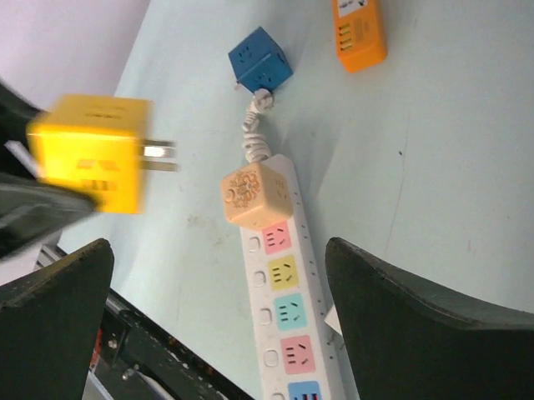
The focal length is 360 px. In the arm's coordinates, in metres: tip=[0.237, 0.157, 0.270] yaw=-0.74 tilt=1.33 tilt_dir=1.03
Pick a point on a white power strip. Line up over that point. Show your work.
White power strip: pixel (300, 375)
Where the gripper would land: (401, 294)
Gap right in the image ≈ -0.098 m
Gap up in the image ≈ -0.072 m
Image right, in the arm's axes = (cos(yaw), sin(yaw)) = (cos(-0.74), sin(-0.74)) = (0.738, -0.674)
Image up, in the arm's axes = (-sin(yaw), cos(yaw)) = (0.674, 0.738)
Move = gap right · image right + gap up · image up = -0.098 · (0.738, -0.674) + (-0.072) · (0.674, 0.738) = (-0.121, 0.013) m
Goal = tip + move = (0.237, 0.157) + (-0.121, 0.013) = (0.116, 0.170) m
Distance to move = √((-0.121)² + 0.013²) = 0.122 m
Lined up before moving (within 0.02 m)? 0.122 ≥ 0.02, so no
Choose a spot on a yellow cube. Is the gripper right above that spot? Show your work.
Yellow cube: pixel (87, 135)
Where the gripper would land: (401, 294)
Gap right in the image ≈ -0.073 m
Gap up in the image ≈ 0.069 m
Image right, in the arm's axes = (cos(yaw), sin(yaw)) = (cos(-0.74), sin(-0.74)) = (0.738, -0.674)
Image up, in the arm's axes = (-sin(yaw), cos(yaw)) = (0.674, 0.738)
Move = gap right · image right + gap up · image up = -0.073 · (0.738, -0.674) + 0.069 · (0.674, 0.738) = (-0.007, 0.100) m
Goal = tip + move = (0.237, 0.157) + (-0.007, 0.100) = (0.230, 0.257) m
Distance to move = √((-0.007)² + 0.100²) = 0.100 m
Lined up (within 0.02 m)? 0.100 ≥ 0.02, so no
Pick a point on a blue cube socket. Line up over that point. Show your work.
Blue cube socket: pixel (259, 62)
Where the gripper would land: (401, 294)
Gap right in the image ≈ -0.103 m
Gap up in the image ≈ 0.298 m
Image right, in the arm's axes = (cos(yaw), sin(yaw)) = (cos(-0.74), sin(-0.74)) = (0.738, -0.674)
Image up, in the arm's axes = (-sin(yaw), cos(yaw)) = (0.674, 0.738)
Move = gap right · image right + gap up · image up = -0.103 · (0.738, -0.674) + 0.298 · (0.674, 0.738) = (0.125, 0.289) m
Goal = tip + move = (0.237, 0.157) + (0.125, 0.289) = (0.362, 0.446) m
Distance to move = √(0.125² + 0.289²) = 0.315 m
Lined up before moving (within 0.02 m)? 0.315 ≥ 0.02, so no
